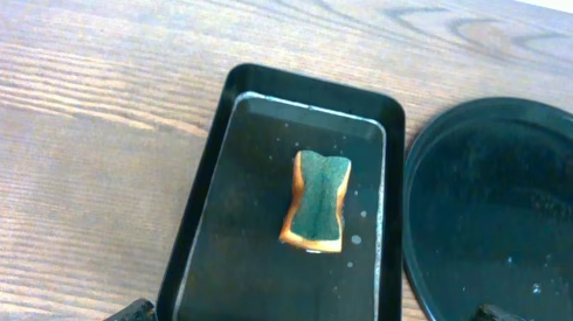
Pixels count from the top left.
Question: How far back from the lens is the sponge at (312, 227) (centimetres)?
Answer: 33.2 cm

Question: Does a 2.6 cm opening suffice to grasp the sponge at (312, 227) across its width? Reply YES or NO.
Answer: NO

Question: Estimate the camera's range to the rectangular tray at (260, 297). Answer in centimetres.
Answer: 32.4 cm

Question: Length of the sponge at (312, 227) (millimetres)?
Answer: 90 mm

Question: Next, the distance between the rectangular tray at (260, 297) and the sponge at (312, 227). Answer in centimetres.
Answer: 7.5 cm

